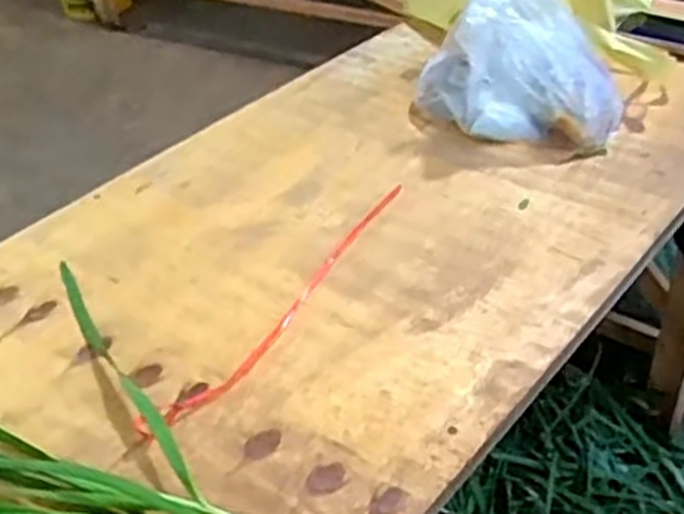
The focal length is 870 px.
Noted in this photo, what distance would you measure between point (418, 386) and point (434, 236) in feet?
0.552

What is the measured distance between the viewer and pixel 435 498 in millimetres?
501

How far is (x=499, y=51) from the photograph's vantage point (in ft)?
2.600

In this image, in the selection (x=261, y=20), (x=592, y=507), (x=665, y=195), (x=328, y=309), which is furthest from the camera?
(x=261, y=20)

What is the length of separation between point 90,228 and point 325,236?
20.6 cm

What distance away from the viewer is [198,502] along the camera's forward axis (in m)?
0.491

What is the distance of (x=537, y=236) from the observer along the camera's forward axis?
2.323 feet

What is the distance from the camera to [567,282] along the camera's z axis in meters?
0.651

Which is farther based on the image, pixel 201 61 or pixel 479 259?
pixel 201 61

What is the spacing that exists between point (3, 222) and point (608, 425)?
4.787 ft

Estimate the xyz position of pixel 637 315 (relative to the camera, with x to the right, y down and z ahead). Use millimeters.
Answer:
(432, 85, 1256)

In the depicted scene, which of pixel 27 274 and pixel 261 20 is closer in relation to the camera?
pixel 27 274

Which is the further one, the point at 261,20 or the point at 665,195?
the point at 261,20

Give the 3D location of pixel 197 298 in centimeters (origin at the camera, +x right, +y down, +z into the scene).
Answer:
(-11.1, 3.2, 67.3)

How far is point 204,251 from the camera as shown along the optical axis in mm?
722

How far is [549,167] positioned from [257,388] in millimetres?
359

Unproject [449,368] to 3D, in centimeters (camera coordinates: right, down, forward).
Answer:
(7.3, 7.6, 59.0)

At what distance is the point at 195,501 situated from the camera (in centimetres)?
49.3

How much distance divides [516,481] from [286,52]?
2016mm

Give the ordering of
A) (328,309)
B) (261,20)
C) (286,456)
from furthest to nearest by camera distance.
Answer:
(261,20), (328,309), (286,456)

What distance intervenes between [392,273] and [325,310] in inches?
2.64

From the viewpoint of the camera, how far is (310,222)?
0.749 metres

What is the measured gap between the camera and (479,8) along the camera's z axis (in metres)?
0.794
